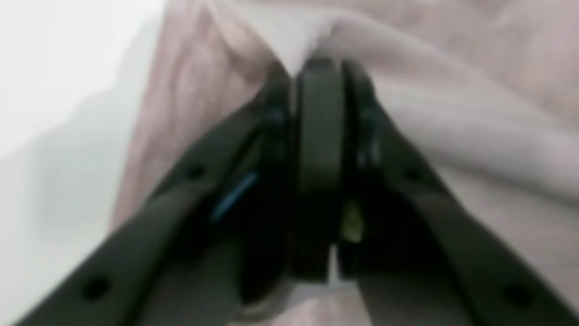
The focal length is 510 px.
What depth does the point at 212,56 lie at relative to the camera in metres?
0.156

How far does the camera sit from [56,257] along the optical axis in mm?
170

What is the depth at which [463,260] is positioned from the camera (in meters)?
0.067

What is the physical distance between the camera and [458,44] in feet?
0.583

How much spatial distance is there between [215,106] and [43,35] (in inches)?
2.16

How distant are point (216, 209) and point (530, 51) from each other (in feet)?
0.509

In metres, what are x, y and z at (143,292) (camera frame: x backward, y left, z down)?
(-0.065, 0.018, 0.016)

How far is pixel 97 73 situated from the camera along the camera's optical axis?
0.161 m

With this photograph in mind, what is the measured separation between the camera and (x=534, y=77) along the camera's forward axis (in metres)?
0.188

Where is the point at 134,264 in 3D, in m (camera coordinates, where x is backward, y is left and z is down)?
(-0.068, 0.020, 0.013)

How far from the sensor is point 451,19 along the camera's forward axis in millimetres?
176

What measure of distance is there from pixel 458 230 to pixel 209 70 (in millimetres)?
105

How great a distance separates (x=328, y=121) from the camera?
0.094 meters

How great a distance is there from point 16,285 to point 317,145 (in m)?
0.126

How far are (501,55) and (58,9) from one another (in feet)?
0.497

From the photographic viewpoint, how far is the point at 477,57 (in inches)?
7.10

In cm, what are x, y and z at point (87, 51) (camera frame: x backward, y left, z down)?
(-15.8, 6.2, -3.5)
